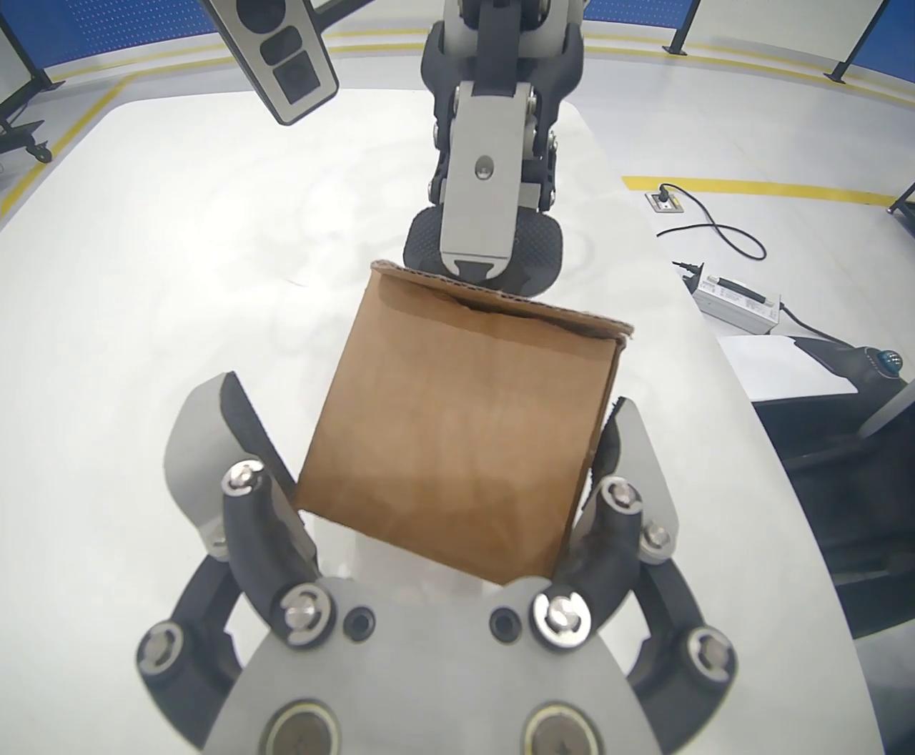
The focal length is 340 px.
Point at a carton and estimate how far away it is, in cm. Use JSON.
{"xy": [462, 420], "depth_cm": 10.5}
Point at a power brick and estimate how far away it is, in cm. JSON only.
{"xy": [735, 304], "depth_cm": 95.9}
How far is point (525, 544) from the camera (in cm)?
9.5
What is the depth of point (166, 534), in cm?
16.0
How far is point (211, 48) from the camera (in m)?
2.040
